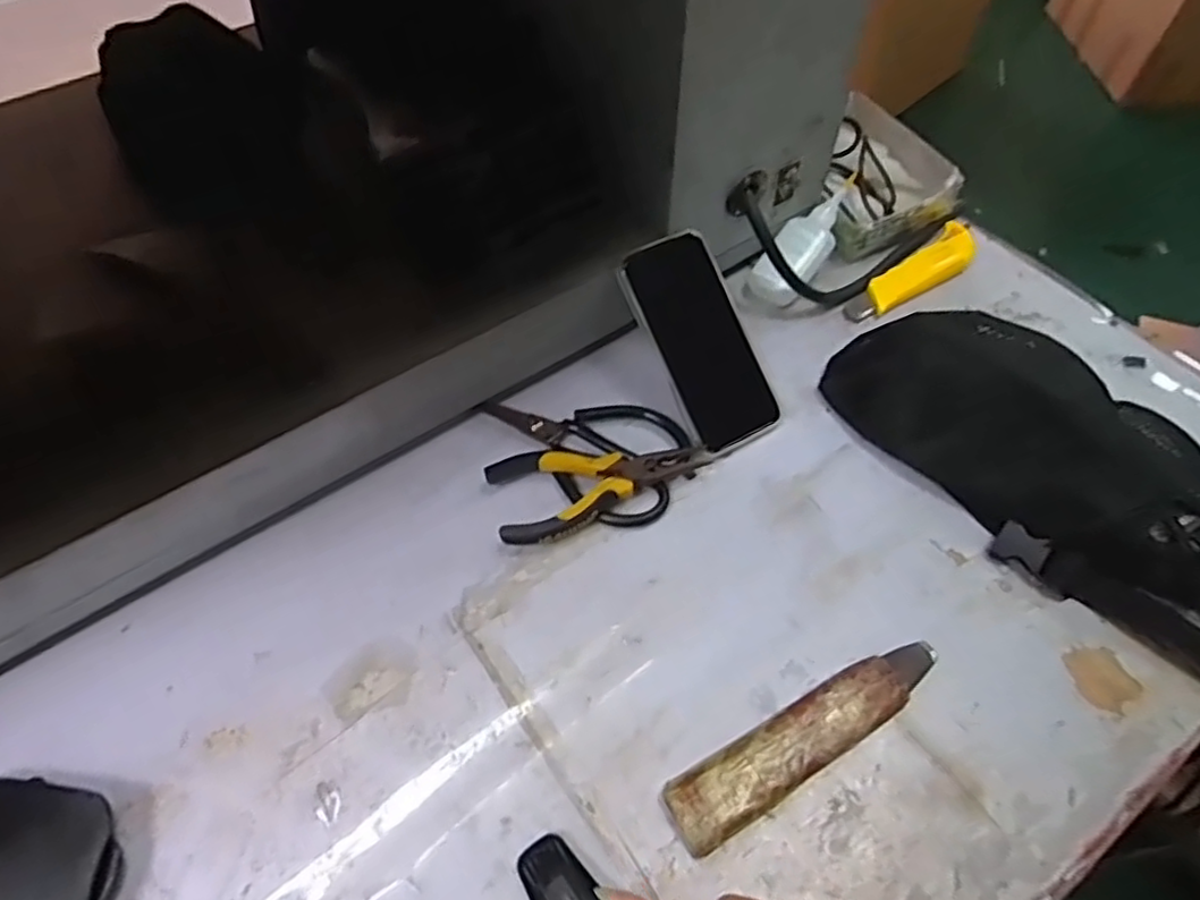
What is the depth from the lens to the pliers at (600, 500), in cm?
53.9
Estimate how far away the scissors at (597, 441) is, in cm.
56.4
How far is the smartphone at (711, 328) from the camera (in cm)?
55.8
